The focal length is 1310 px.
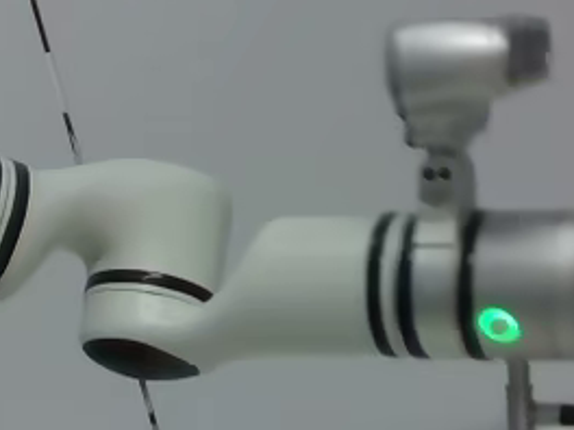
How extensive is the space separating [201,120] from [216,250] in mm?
337

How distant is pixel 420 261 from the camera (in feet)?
1.67

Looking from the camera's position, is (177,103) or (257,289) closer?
(257,289)

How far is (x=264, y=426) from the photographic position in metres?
0.92

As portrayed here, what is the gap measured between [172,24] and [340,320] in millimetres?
428

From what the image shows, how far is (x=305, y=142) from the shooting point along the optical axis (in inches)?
36.39

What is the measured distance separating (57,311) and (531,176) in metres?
0.35

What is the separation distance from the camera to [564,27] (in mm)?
971

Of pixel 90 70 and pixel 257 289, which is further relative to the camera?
pixel 90 70

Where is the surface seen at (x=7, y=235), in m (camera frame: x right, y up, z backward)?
(-0.118, -0.009, -0.550)

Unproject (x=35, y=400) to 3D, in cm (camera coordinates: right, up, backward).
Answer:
(-16.9, -12.5, -87.7)

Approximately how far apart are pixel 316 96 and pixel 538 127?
16.7 cm

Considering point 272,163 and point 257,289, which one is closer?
point 257,289

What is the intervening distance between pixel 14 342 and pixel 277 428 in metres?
0.19

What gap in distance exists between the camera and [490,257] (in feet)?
1.64

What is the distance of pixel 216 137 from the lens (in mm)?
908

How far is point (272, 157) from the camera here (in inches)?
36.17

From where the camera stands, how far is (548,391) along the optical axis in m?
0.97

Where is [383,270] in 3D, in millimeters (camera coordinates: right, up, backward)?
(38, -22, -513)

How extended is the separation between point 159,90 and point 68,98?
63 millimetres

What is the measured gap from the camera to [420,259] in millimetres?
508
